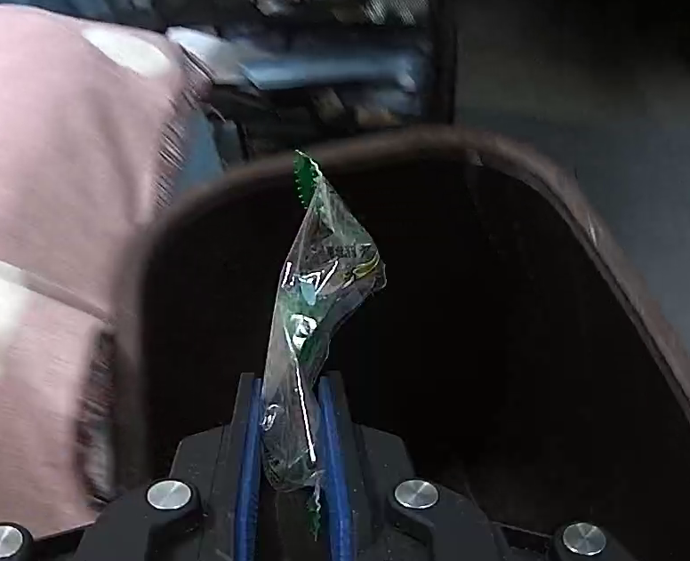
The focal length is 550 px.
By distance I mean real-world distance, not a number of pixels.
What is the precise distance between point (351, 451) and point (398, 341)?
284mm

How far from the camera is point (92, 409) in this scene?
14.5cm

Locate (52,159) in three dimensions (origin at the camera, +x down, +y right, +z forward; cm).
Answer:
(-5.8, -14.0, 23.2)

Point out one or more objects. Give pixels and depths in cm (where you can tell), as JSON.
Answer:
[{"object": "crumpled clear-and-green wrapper", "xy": [320, 296]}, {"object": "bin", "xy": [546, 334], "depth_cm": 26.9}]

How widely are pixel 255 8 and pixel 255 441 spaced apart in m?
0.584

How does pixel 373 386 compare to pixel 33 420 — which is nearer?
pixel 33 420

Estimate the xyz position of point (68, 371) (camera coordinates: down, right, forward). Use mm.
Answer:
(27, -79, 142)

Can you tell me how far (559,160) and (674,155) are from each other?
380mm

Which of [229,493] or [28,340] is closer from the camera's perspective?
[229,493]

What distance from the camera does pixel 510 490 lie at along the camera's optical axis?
0.351 m

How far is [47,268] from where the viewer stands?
20.2cm

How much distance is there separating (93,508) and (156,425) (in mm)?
51

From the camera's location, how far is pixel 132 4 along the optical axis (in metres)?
1.164

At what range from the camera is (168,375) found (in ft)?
0.746

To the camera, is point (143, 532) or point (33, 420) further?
point (33, 420)

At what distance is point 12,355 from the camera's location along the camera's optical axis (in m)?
0.140

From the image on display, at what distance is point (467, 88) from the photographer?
1616 mm

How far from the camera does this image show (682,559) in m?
0.165
